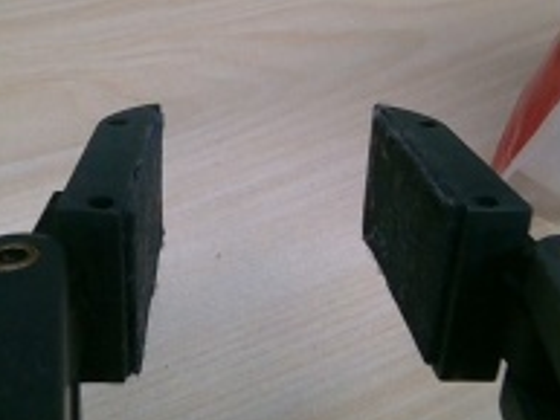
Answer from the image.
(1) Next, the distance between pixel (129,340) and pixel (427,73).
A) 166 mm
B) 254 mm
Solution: A
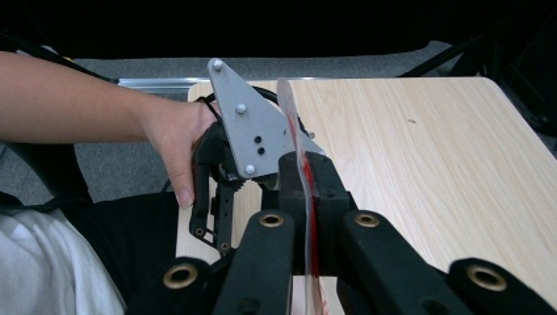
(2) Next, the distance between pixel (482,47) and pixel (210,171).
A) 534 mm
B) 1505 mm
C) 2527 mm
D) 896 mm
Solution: B
